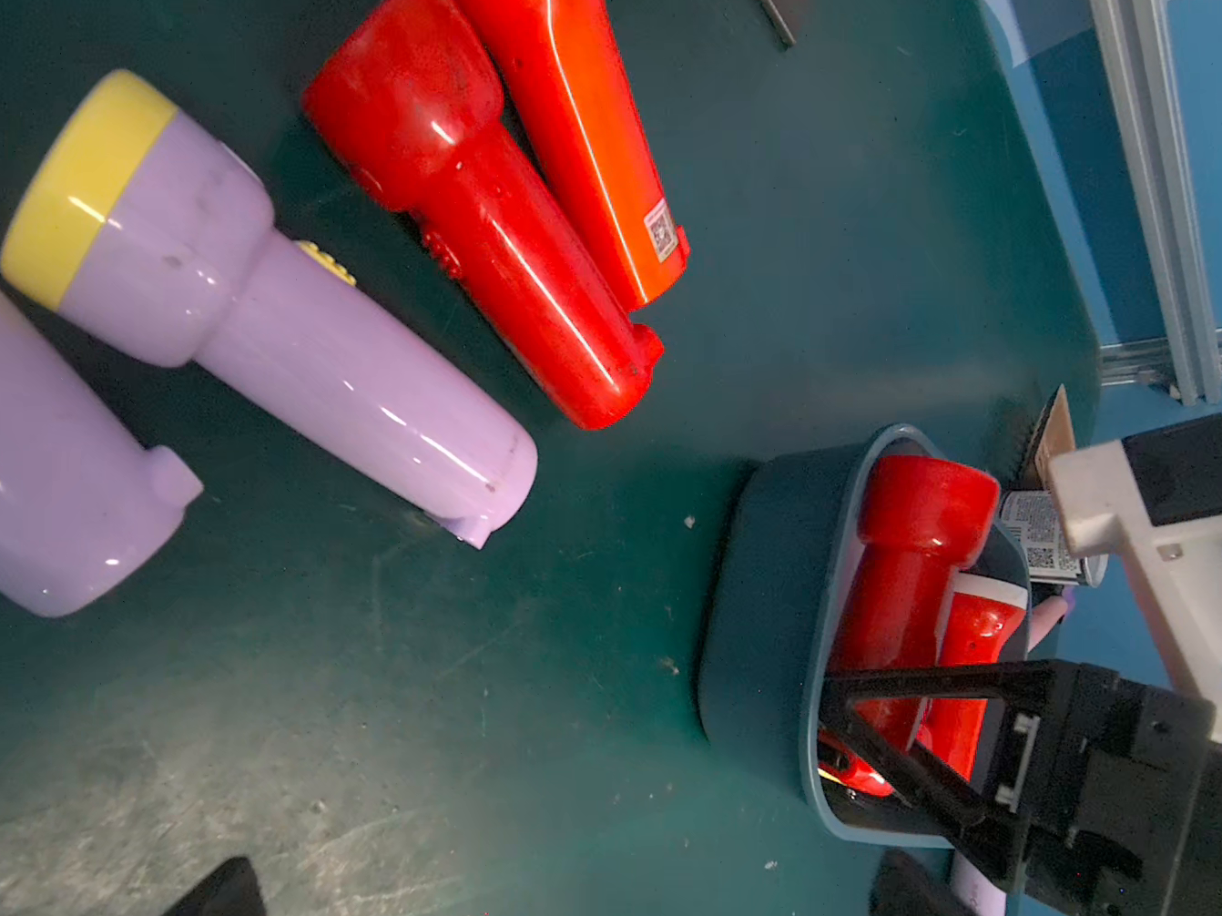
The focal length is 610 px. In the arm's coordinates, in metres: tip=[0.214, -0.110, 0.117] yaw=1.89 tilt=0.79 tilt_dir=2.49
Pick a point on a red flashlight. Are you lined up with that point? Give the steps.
Red flashlight: pixel (403, 102)
Spot straight below the gripper: (334, 674)
Gap right in the picture ≈ 0.005 m
Gap up in the picture ≈ 0.134 m
Picture right, in the arm's axes = (cos(yaw), sin(yaw)) = (cos(1.89), sin(1.89)) = (-0.314, 0.949)
Picture up, in the arm's axes = (-sin(yaw), cos(yaw)) = (-0.949, -0.314)
Move = gap right × picture right + gap up × picture up = 0.005 × (-0.314, 0.949) + 0.134 × (-0.949, -0.314) = (-0.129, -0.037) m
New position = tip + move = (0.214, -0.110) + (-0.129, -0.037) = (0.085, -0.147) m
Distance to move = √((-0.129)² + (-0.037)²) = 0.134 m
Lined up (within 0.02 m)? 0.134 ≥ 0.02, so no
